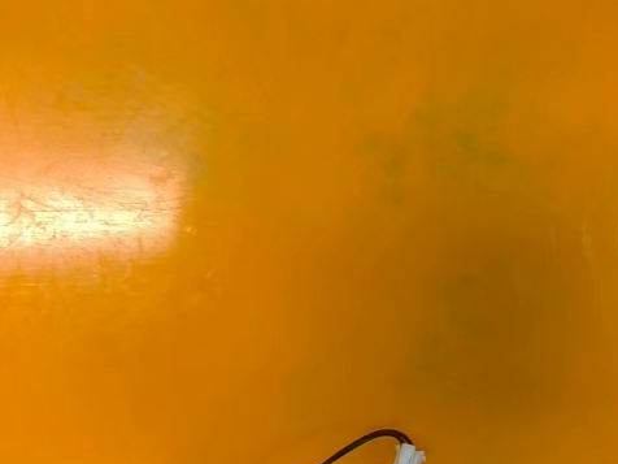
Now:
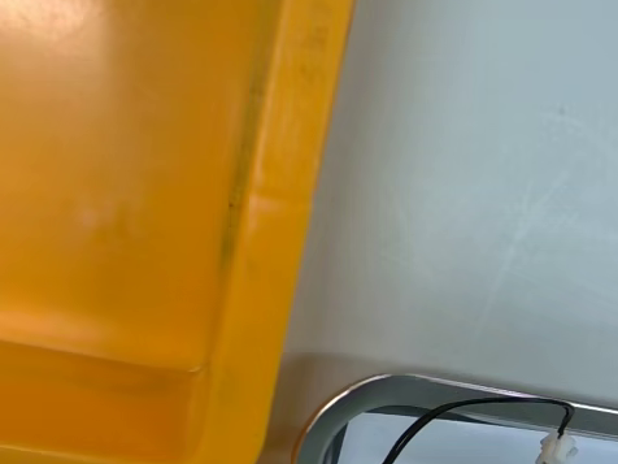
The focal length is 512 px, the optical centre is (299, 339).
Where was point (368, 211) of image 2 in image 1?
out of view
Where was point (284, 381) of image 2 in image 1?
out of view
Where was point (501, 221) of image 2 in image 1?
out of view
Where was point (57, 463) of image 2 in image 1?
out of view
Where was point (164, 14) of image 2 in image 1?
out of view
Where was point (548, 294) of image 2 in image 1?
out of view
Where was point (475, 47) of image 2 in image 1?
out of view
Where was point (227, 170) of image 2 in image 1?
out of view
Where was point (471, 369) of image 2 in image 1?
out of view
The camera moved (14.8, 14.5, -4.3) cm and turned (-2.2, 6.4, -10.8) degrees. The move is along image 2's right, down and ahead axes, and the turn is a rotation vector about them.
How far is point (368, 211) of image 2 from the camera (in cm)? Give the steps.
Same point in image 1: out of view, so can't triangulate
Depth by eye ≈ 19.5 cm
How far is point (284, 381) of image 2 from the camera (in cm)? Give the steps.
Same point in image 1: out of view, so can't triangulate
Depth by eye ≈ 21.1 cm
